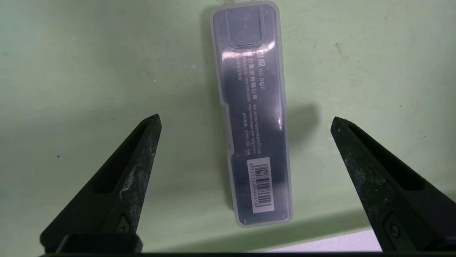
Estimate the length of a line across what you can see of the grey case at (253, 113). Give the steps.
Real size ≈ 3.4 cm
Edges: (225, 116), (285, 111)
Size in pixels = √((285 - 225)² + (116 - 111)²) = 60 px
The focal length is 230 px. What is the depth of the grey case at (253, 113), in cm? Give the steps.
Depth = focal length · real size / size in pixels = 230 · 3.4 / 60 = 13.0 cm
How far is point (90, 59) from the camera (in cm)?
13.2
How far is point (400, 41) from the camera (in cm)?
13.3
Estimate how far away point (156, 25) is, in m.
0.129
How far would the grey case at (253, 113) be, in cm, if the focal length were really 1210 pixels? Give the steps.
Depth = focal length · real size / size in pixels = 1210 · 3.4 / 60 = 68.6 cm
